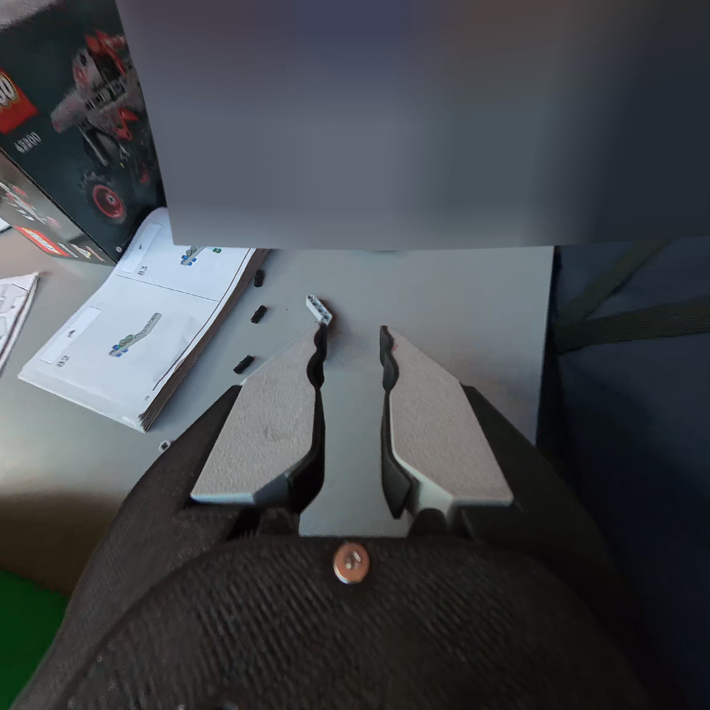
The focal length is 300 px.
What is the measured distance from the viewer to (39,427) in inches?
8.15

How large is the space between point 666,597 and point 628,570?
14 millimetres

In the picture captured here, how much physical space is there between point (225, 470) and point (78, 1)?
0.349 m

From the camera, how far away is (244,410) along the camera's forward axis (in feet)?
0.278

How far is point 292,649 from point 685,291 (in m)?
0.237

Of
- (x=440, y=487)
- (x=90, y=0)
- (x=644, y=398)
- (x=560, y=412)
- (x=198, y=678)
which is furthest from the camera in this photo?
(x=90, y=0)

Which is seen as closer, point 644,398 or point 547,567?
point 547,567

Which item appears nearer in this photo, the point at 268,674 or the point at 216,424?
the point at 268,674

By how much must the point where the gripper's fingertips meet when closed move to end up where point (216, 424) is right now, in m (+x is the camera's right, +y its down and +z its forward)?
(-0.037, 0.034, -0.072)

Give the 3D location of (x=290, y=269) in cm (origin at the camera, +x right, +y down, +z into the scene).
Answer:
(-5.7, -7.5, 26.1)

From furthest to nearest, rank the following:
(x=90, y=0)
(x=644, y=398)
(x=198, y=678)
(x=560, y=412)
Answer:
1. (x=90, y=0)
2. (x=560, y=412)
3. (x=644, y=398)
4. (x=198, y=678)

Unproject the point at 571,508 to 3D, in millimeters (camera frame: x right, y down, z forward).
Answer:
(45, 32, 62)

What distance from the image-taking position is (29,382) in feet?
0.738

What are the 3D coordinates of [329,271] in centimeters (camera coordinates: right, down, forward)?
(-2.2, -7.2, 25.6)

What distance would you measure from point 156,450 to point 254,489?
17.0cm

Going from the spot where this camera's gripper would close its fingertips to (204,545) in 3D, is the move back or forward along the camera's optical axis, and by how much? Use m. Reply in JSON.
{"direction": "back", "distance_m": 0.097}

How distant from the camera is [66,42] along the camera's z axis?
20.7 centimetres

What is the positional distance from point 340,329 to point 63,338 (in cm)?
22.4

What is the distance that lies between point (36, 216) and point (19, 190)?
26mm

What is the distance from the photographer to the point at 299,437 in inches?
3.04

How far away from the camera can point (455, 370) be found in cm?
20.4

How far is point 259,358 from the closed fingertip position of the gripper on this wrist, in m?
0.100

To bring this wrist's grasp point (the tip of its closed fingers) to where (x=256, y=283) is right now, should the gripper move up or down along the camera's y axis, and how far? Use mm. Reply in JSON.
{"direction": "up", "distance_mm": 45}

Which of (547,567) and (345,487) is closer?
(547,567)

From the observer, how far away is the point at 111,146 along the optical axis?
0.248 metres

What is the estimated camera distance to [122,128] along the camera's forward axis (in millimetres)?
252

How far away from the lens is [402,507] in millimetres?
78
